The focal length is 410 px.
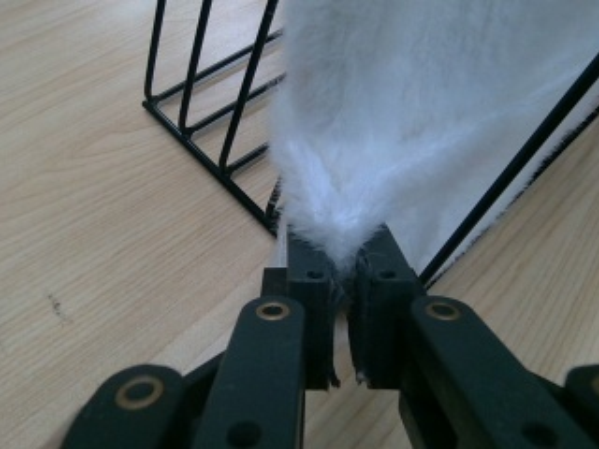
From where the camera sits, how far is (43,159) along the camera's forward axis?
0.616 ft

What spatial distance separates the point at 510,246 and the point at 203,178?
13.6 cm

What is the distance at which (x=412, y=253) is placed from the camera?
0.120m

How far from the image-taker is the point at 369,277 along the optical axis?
78 mm

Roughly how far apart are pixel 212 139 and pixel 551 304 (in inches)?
6.40

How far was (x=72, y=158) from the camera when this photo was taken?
18.9cm

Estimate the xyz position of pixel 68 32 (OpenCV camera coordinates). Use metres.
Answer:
(-0.139, -0.115, 0.239)

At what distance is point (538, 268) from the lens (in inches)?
6.56

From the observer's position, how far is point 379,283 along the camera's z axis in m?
0.076

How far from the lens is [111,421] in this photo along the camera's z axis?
50mm

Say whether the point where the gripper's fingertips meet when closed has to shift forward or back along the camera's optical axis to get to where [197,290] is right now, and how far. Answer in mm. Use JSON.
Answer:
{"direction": "forward", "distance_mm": 43}

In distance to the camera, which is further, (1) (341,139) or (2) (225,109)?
(2) (225,109)

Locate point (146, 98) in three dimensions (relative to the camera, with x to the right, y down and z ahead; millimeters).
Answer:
(-76, -63, 202)

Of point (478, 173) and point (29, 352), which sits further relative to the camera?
point (29, 352)

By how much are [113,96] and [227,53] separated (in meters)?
0.068

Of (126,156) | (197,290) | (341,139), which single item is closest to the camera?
(341,139)

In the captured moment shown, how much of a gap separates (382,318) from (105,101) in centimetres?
19.4

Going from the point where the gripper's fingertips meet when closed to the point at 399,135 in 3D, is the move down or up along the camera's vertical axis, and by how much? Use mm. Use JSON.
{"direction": "up", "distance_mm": 30}

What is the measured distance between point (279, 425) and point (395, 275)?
0.039 metres

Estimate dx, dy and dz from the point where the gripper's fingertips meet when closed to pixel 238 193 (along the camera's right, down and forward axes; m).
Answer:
(-0.034, -0.021, 0.063)

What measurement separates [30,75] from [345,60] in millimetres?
204

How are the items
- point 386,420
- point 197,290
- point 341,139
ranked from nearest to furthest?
1. point 341,139
2. point 386,420
3. point 197,290

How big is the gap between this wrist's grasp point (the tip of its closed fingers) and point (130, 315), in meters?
0.085

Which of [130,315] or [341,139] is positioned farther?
[130,315]

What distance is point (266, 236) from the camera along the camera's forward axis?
170 mm

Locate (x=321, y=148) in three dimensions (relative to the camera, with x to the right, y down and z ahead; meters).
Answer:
(0.005, -0.019, 0.100)

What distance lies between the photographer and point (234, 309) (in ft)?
0.504
